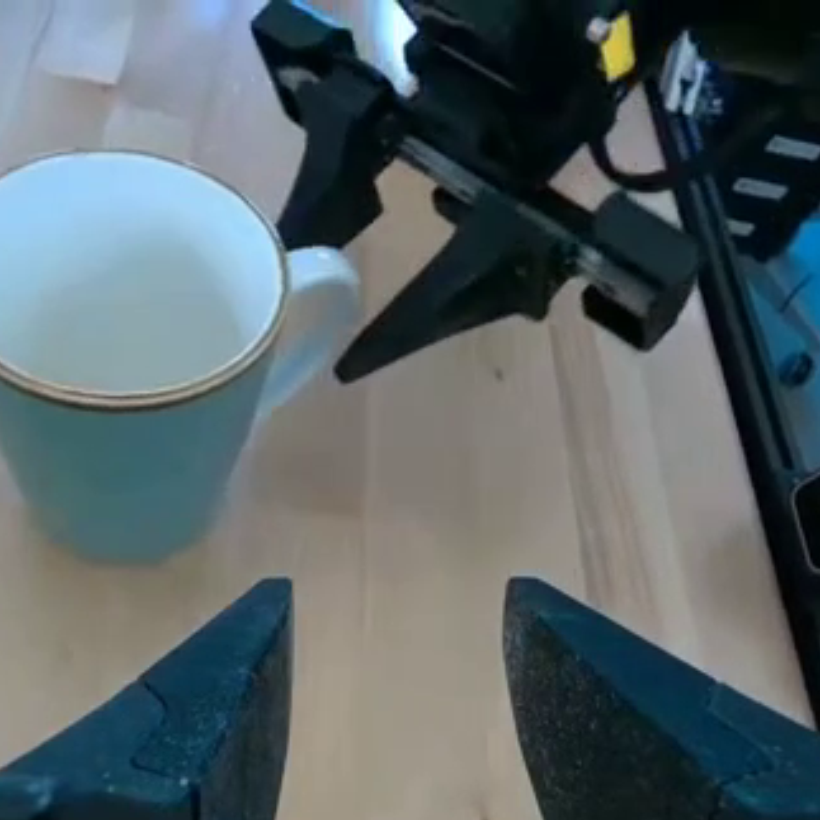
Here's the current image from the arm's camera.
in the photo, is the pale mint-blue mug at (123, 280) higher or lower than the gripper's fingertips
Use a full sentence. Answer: In the photo, the pale mint-blue mug at (123, 280) appears higher than the gripper's fingertips.
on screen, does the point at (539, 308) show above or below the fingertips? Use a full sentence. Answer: The point at (539, 308) appears above the fingertips in the image.
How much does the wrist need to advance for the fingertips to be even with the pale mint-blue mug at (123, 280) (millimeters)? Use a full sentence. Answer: The pale mint-blue mug at (123, 280) lies ahead of the gripper tips, along the gripper axis, by 143 mm.
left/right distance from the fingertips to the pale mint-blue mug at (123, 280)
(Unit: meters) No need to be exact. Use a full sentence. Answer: I need to move sideways to line up with the pale mint-blue mug at (123, 280), and the move is 0.07 m to the left.
